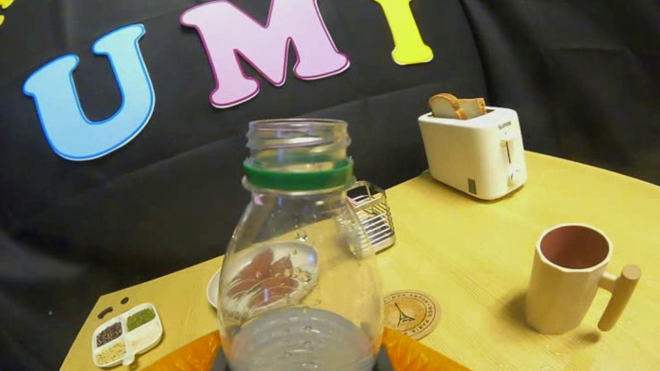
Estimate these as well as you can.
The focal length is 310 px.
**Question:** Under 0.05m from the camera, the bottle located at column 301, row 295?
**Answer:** No

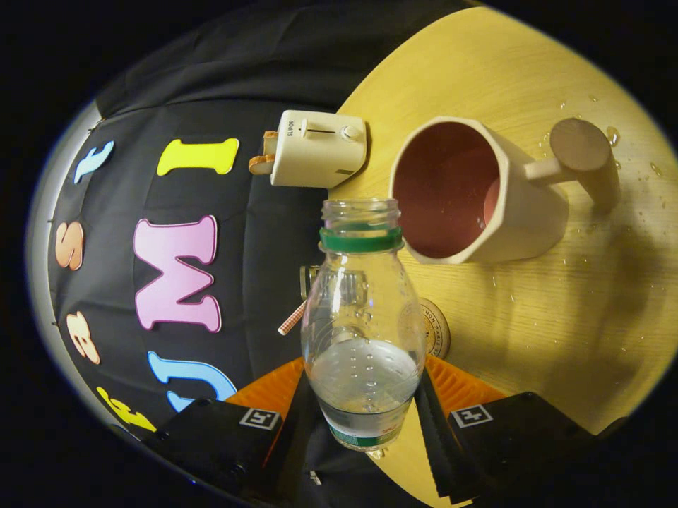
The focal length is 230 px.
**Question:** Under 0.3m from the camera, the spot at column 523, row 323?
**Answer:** Yes

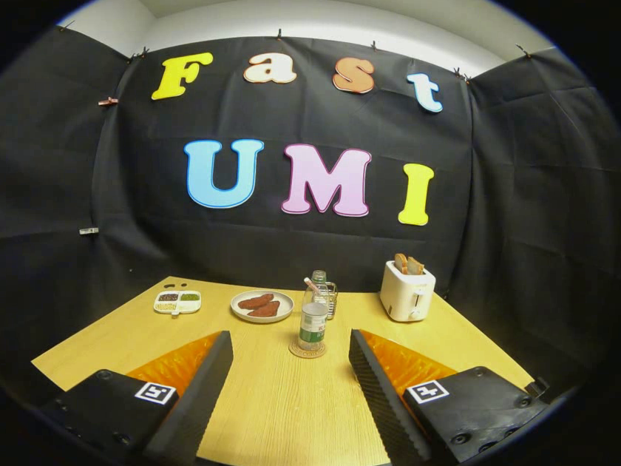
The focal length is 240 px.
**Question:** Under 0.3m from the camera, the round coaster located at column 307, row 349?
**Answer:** No

